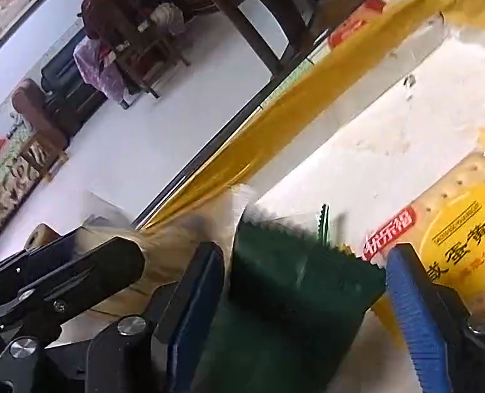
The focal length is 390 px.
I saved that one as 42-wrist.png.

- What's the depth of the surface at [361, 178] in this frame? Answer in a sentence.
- Along the camera's viewing axis, the surface at [361, 178] is 0.215 m out.
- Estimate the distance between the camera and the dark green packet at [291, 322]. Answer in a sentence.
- The dark green packet at [291, 322] sits 0.116 m from the camera.
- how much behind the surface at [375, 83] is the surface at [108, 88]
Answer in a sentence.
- Along the optical axis, the surface at [108, 88] is offset behind the surface at [375, 83] by 2.997 m.
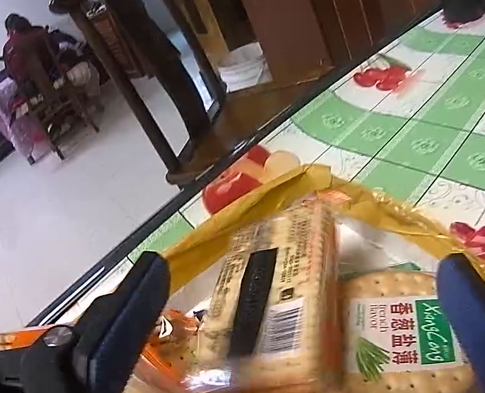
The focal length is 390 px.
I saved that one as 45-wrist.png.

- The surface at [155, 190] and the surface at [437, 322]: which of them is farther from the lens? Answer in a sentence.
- For the surface at [155, 190] versus the surface at [437, 322], the deeper object is the surface at [155, 190].
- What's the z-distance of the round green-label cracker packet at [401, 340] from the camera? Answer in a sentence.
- Seen from the camera, the round green-label cracker packet at [401, 340] lies at a depth of 0.134 m.
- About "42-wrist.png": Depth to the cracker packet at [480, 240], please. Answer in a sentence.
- Looking through the camera, the cracker packet at [480, 240] is about 0.130 m away.
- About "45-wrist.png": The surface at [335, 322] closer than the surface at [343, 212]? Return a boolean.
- True
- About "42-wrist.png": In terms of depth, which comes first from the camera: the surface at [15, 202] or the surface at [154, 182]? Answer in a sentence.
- Between the surface at [15, 202] and the surface at [154, 182], the lens is nearest to the surface at [154, 182].
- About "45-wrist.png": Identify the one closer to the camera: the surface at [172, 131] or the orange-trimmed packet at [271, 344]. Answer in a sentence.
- Checking the surface at [172, 131] against the orange-trimmed packet at [271, 344], the one with less depth is the orange-trimmed packet at [271, 344].
